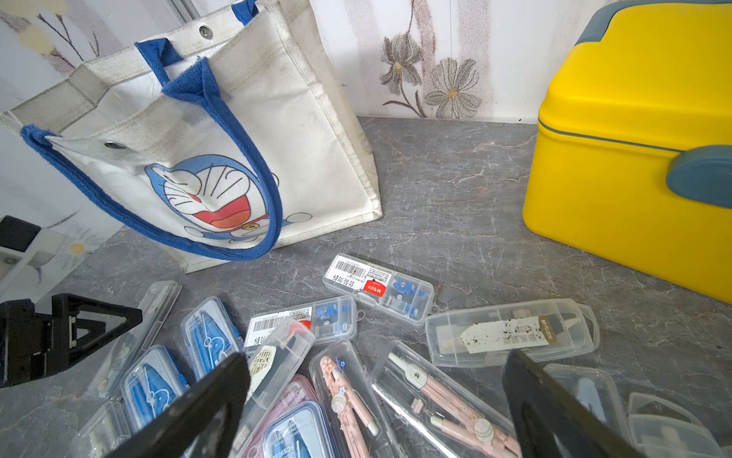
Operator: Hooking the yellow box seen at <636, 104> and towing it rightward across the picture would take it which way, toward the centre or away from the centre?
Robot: away from the centre
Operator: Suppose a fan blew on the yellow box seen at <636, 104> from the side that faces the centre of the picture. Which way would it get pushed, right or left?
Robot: right
